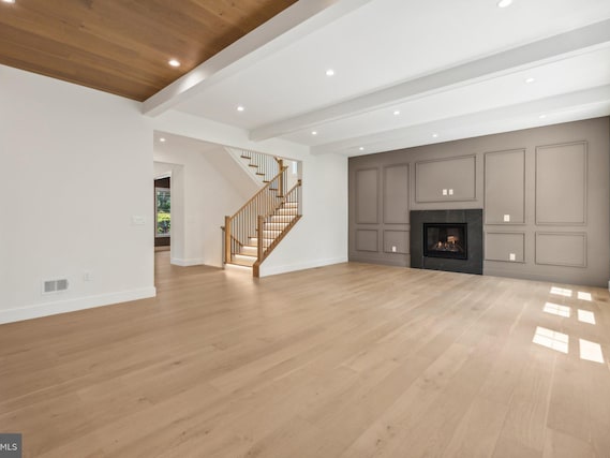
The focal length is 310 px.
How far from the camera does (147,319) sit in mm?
3543

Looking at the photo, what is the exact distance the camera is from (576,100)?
4.48 meters

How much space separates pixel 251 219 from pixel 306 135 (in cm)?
289

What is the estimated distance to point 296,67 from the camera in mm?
3484

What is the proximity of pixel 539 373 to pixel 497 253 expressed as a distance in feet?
15.1

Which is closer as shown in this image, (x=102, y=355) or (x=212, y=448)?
(x=212, y=448)

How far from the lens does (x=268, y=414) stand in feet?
5.93

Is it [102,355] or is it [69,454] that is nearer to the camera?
[69,454]

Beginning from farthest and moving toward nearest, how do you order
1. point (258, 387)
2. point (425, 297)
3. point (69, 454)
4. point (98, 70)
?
point (425, 297) > point (98, 70) > point (258, 387) > point (69, 454)

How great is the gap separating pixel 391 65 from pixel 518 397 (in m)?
3.27

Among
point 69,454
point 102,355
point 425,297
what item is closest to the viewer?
point 69,454

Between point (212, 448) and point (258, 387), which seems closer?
point (212, 448)

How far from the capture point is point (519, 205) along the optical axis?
617cm

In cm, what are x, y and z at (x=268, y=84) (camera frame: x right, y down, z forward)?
(-47, -183, 393)

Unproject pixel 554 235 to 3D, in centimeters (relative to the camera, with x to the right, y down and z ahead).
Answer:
(449, 12, 585)

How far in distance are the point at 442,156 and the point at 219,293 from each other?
18.3ft

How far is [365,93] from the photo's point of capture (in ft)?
14.2

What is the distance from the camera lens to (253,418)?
5.79ft

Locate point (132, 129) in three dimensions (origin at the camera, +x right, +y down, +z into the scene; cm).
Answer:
(-247, -142, 433)

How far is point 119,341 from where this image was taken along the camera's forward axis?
2.87 meters

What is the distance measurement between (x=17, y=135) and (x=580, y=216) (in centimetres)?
835

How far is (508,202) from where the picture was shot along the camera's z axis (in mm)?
6278

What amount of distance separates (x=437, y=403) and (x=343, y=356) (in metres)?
0.83
